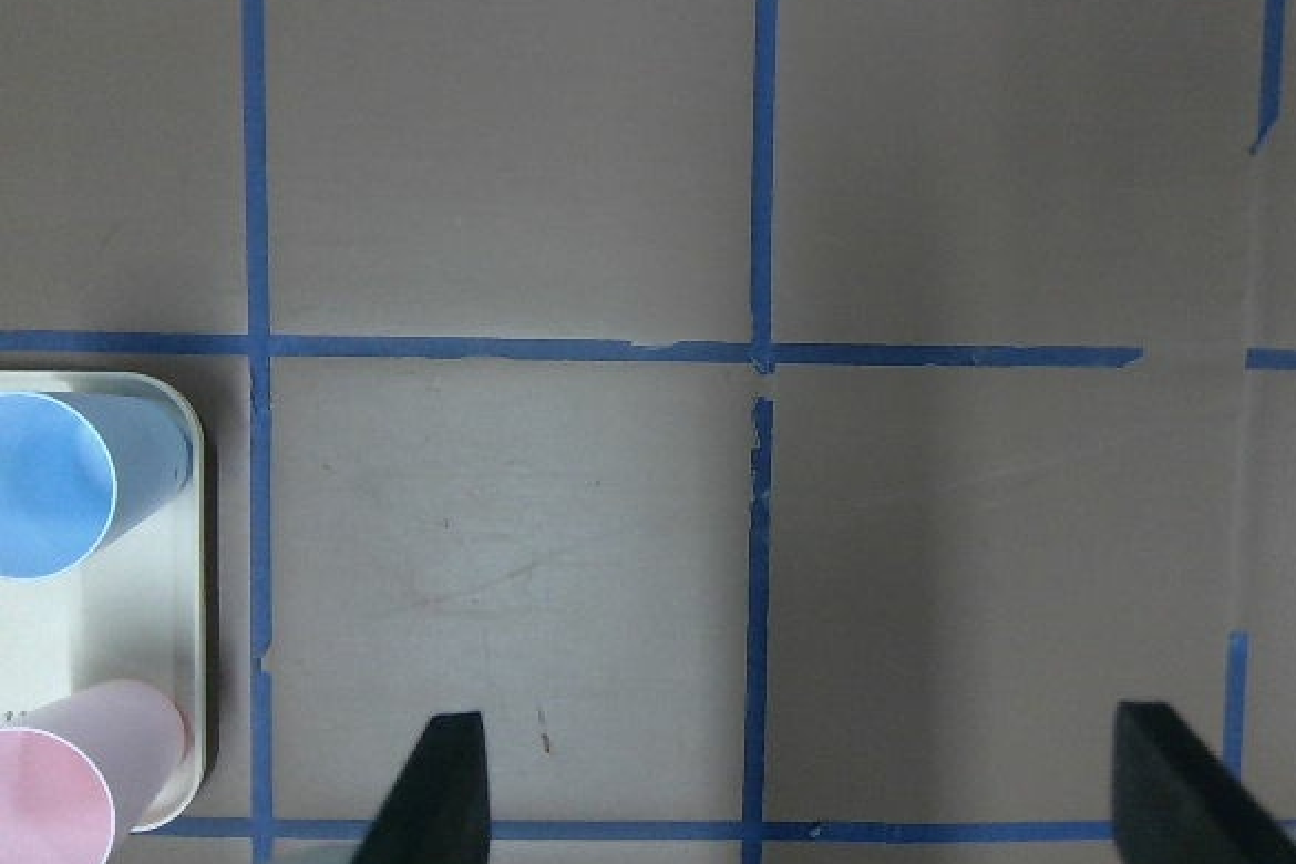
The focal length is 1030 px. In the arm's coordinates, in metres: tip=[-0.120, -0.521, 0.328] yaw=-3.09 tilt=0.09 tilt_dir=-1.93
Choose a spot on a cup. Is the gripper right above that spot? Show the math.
Cup: pixel (76, 488)
Spot straight below the gripper: (722, 458)
Offset right in the picture ≈ -0.301 m
Offset up in the picture ≈ -0.005 m
Picture right, in the arm's axes = (cos(yaw), sin(yaw)) = (cos(-3.09), sin(-3.09)) = (-0.999, -0.052)
Picture up, in the arm's axes = (-sin(yaw), cos(yaw)) = (0.052, -0.999)
Move = offset right × picture right + offset up × picture up = -0.301 × (-0.999, -0.052) + (-0.005) × (0.052, -0.999) = (0.300, 0.021) m
Goal = tip + move = (-0.120, -0.521) + (0.300, 0.021) = (0.180, -0.500) m
Length of the move = √(0.300² + 0.021²) = 0.301 m
Lined up (within 0.02 m)? 0.301 ≥ 0.02, so no
